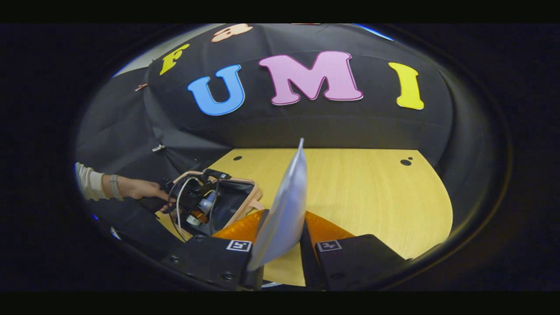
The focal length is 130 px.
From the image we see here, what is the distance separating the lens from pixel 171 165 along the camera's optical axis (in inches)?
25.42

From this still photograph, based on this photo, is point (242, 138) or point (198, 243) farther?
point (242, 138)

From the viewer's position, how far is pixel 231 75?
16.03 inches

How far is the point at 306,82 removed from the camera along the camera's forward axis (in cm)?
39.6

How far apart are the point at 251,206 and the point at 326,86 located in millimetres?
553

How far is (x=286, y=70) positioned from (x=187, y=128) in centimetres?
63.6

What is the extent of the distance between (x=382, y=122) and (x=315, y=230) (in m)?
0.599

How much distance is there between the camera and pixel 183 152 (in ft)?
2.147

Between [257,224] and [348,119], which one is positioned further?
[348,119]

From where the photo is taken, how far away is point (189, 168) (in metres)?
0.738

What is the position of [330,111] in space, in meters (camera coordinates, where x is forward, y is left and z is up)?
(0.468, -0.209, 0.265)

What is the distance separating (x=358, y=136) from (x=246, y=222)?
608 mm

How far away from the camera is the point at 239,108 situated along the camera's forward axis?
1.819 feet

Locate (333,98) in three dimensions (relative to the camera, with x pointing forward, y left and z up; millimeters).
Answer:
(417, -210, 312)

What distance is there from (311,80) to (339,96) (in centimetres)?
13.2

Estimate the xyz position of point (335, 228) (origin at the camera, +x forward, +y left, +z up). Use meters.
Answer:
(0.098, -0.049, -0.061)

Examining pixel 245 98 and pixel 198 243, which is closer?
pixel 198 243

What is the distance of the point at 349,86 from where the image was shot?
1.141 feet

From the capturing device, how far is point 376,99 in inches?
13.33

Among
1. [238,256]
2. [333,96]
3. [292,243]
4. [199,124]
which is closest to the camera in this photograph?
[238,256]

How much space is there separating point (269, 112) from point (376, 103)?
487 millimetres

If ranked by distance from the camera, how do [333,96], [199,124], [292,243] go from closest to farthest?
[292,243]
[333,96]
[199,124]

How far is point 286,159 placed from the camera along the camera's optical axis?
0.654m
